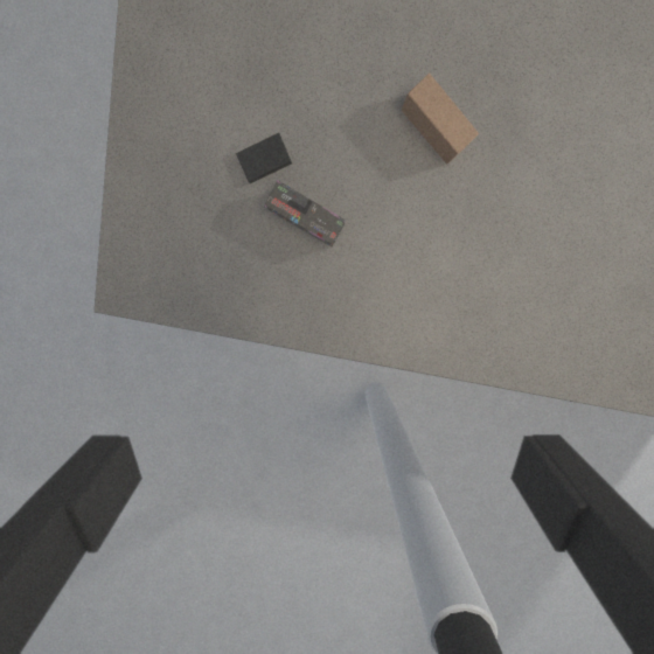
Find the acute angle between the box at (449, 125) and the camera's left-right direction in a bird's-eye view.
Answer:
47 deg
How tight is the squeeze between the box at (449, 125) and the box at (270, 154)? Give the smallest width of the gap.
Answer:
13 cm
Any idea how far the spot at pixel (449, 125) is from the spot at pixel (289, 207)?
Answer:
18 cm
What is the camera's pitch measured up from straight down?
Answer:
9 deg
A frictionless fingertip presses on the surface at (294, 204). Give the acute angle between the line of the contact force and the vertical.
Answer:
0 deg
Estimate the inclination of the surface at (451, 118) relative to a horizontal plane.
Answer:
0 deg
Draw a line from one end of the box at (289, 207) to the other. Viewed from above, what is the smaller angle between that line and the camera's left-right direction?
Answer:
30 deg
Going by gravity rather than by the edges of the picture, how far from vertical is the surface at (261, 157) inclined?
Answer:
90 deg
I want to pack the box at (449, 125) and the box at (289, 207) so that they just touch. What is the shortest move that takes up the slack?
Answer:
12 cm
